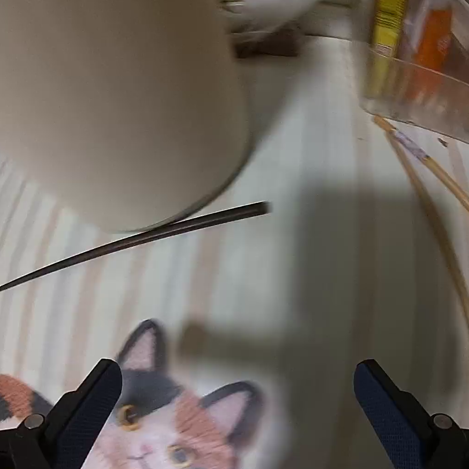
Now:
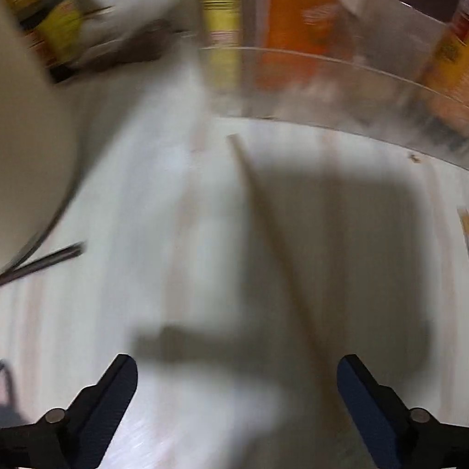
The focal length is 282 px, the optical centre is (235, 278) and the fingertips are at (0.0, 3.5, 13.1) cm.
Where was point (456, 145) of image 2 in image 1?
out of view
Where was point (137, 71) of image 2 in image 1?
[282, 64]
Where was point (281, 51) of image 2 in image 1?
[430, 71]
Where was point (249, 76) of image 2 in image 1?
[402, 85]
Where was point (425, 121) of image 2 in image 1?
out of view
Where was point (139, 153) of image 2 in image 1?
[308, 133]
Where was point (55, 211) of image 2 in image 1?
[229, 176]
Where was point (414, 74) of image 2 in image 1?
out of view
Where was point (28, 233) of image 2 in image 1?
[204, 192]
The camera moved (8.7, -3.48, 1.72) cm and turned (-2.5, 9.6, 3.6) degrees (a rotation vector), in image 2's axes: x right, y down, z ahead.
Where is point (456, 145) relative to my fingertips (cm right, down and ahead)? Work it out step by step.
In image 1: out of view, so can't triangulate
Estimated depth ≈ 15.0 cm
Right of the camera ≈ 17.2 cm
Down from the camera ≈ -10.3 cm
From the fingertips = (right, down, depth) − fingertips = (17.2, -10.3, 15.0) − (0.0, 3.5, 13.1) = (17.2, -13.8, 1.9) cm
Would closing now pinch that exact spot? no
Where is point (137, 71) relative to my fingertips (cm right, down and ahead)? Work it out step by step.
In image 1: (282, 64)
Lens distortion: too large to triangulate
Estimated depth ≈ 20.1 cm
Right of the camera ≈ -9.2 cm
Down from the camera ≈ -19.5 cm
From the fingertips = (right, down, depth) − fingertips = (-9.2, -19.5, 20.1) − (0.0, 3.5, 13.1) = (-9.2, -23.0, 7.0) cm
Would closing now pinch that exact spot? no
